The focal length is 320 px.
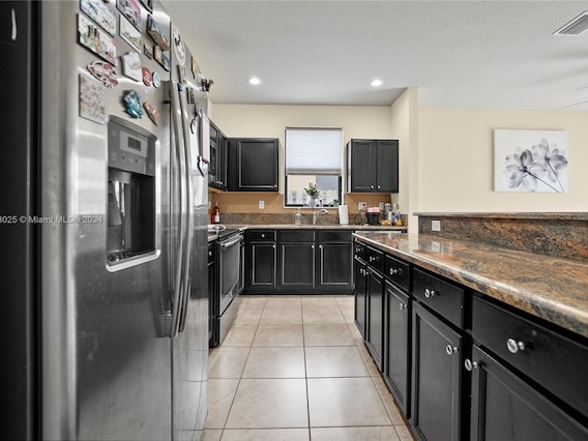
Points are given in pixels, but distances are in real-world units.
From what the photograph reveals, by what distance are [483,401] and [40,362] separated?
1131 millimetres

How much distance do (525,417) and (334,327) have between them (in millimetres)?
2356

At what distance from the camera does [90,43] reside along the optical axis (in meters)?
0.74

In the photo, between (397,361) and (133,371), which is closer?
(133,371)

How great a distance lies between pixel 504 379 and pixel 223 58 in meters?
3.73

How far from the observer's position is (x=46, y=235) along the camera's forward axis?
673 millimetres

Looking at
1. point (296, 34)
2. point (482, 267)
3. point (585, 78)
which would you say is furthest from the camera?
point (585, 78)

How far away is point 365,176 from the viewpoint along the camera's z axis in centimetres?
453

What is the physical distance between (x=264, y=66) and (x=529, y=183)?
451 cm

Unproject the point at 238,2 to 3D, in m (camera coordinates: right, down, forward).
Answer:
(-0.45, -1.77, 2.58)

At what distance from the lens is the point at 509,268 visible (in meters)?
1.02

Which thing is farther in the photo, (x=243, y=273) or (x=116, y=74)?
(x=243, y=273)

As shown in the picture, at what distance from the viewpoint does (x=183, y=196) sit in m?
1.18

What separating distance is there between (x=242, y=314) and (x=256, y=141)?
2433 millimetres

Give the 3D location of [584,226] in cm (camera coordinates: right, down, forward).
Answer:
(115, 2, 122)

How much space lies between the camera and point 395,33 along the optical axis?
9.70 ft

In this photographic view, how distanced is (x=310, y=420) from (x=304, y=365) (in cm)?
58

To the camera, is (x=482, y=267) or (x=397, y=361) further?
(x=397, y=361)

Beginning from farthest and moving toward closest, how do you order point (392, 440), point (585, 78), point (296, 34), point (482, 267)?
point (585, 78) → point (296, 34) → point (392, 440) → point (482, 267)

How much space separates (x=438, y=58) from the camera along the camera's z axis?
3.44 m

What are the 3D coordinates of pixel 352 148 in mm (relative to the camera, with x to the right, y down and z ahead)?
(845, -1037, 4528)

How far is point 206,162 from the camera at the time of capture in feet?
5.20

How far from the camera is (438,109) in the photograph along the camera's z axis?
5.07m
